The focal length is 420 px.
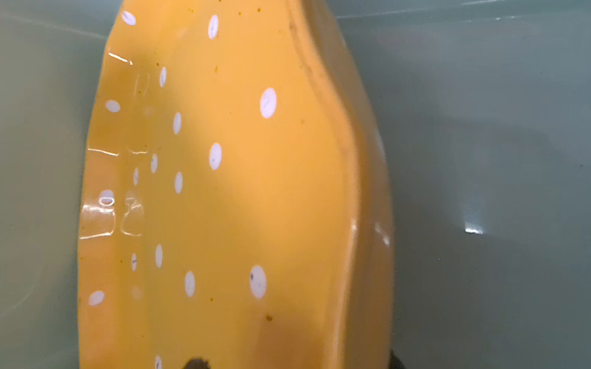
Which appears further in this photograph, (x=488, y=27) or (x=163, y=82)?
(x=163, y=82)

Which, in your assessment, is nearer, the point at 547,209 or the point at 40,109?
the point at 547,209

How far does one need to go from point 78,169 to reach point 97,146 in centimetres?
1.4

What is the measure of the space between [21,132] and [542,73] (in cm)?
20.8

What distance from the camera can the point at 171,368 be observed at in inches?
6.45

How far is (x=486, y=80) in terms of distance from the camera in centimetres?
14.1

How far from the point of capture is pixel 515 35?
5.34 inches

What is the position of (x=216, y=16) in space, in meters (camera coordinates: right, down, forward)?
(-0.026, -0.053, 0.133)

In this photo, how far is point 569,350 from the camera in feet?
0.458

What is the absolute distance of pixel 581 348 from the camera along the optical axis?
13.8 centimetres

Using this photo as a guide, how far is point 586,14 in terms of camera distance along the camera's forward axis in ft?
0.417

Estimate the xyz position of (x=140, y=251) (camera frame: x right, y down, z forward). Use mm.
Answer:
(-73, 28, 198)

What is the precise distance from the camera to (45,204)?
198mm

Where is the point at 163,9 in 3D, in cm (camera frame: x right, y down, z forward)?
(-5.4, -6.8, 16.4)

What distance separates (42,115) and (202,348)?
127 millimetres

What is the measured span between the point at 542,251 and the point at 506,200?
0.060 ft

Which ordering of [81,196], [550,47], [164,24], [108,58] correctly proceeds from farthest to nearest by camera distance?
[81,196] > [108,58] > [164,24] > [550,47]

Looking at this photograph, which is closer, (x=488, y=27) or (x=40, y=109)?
(x=488, y=27)

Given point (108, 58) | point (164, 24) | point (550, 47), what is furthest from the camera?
point (108, 58)

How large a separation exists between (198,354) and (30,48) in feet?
0.464

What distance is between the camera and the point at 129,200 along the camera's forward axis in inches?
8.12

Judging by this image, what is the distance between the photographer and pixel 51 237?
20.3 centimetres

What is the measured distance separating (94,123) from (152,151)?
0.043m
